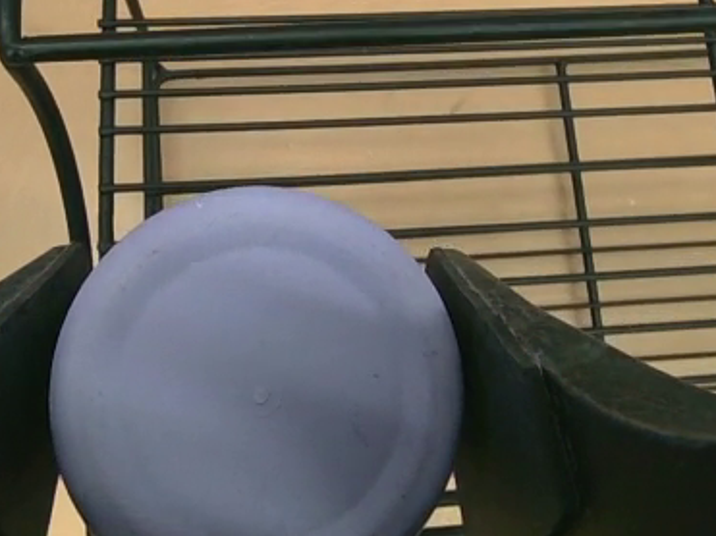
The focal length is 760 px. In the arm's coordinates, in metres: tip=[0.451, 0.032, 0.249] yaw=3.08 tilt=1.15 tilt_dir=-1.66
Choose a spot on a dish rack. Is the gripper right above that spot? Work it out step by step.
Dish rack: at (655, 135)
Going straight down, the gripper lands at: (259, 262)
Error right in the image ≈ 0.215 m
Error up in the image ≈ 0.102 m
Image right, in the arm's axes = (cos(yaw), sin(yaw)) = (cos(3.08), sin(3.08)) = (-0.998, 0.062)
Image up, in the arm's axes = (-sin(yaw), cos(yaw)) = (-0.062, -0.998)
Move = error right · image right + error up · image up = 0.215 · (-0.998, 0.062) + 0.102 · (-0.062, -0.998) = (-0.221, -0.088) m
New position = tip + move = (0.451, 0.032) + (-0.221, -0.088) = (0.230, -0.056) m
Distance to move = √((-0.221)² + (-0.088)²) = 0.238 m
Lined up (within 0.02 m)? 0.238 ≥ 0.02, so no
